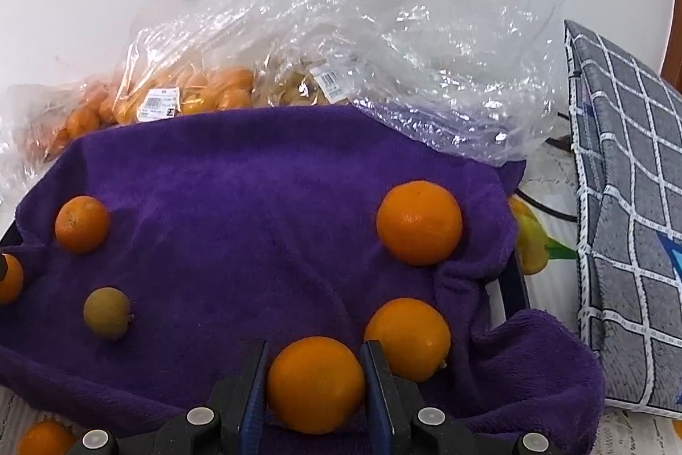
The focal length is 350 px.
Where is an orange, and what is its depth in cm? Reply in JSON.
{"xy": [417, 220], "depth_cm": 15.4}
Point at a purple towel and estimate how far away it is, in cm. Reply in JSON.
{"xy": [244, 228], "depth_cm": 20.2}
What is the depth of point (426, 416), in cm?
7.6
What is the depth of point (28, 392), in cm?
12.9
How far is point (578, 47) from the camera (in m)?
0.193
